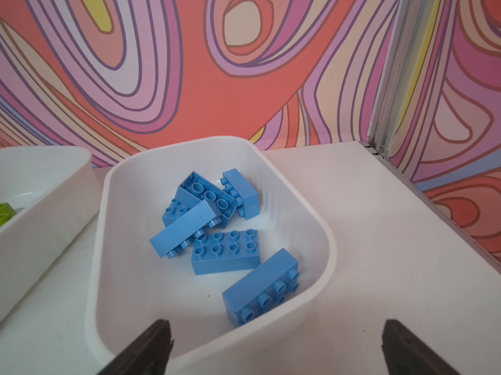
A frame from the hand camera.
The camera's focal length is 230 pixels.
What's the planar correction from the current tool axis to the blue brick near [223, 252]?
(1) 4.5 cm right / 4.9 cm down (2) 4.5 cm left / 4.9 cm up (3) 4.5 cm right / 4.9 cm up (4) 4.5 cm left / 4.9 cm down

4

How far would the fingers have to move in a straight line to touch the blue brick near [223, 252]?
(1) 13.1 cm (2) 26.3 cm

1

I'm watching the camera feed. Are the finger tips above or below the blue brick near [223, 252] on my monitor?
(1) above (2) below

2

